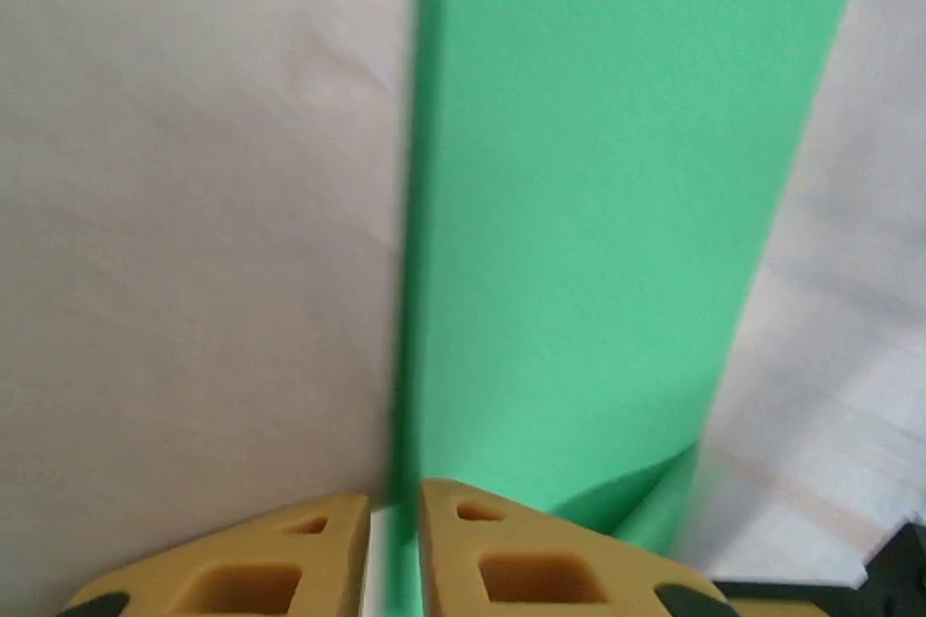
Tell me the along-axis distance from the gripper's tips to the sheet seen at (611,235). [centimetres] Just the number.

2.9

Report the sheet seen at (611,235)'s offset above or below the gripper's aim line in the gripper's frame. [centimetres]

2.9 up

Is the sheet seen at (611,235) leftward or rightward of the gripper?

right

